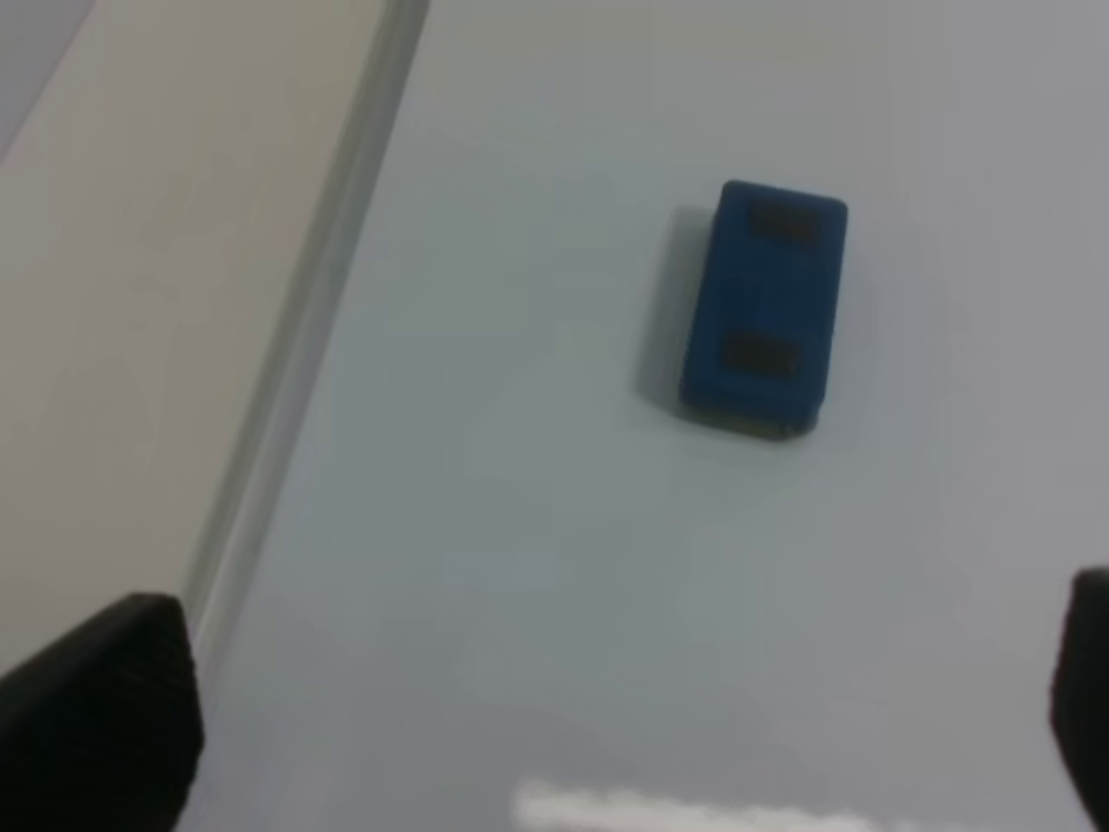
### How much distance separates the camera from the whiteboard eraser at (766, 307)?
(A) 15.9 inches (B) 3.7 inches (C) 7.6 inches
(A)

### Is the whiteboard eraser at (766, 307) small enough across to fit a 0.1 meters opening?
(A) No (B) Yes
(B)

